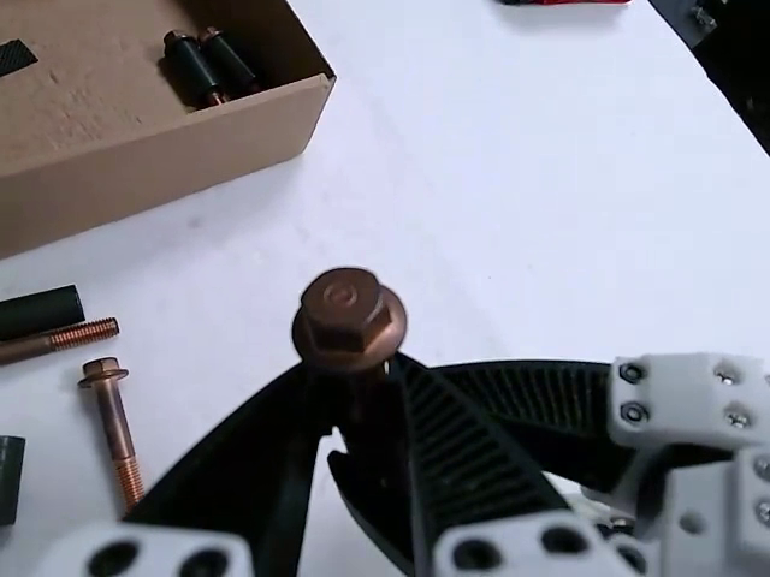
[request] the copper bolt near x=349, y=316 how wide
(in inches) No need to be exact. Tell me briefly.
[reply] 1 inch
